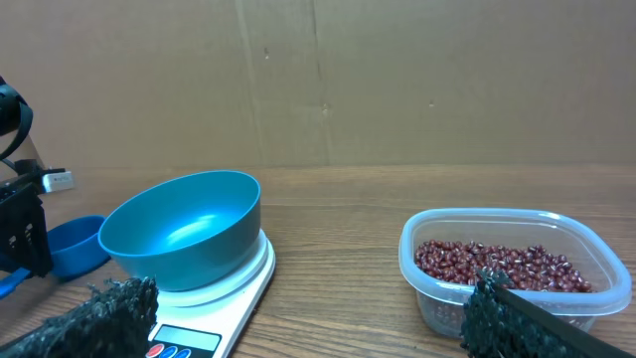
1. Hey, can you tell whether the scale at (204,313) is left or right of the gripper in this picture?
left
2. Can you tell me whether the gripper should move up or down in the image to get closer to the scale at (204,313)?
down
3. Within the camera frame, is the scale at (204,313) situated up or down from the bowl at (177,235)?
down
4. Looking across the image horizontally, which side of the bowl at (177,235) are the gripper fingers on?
right
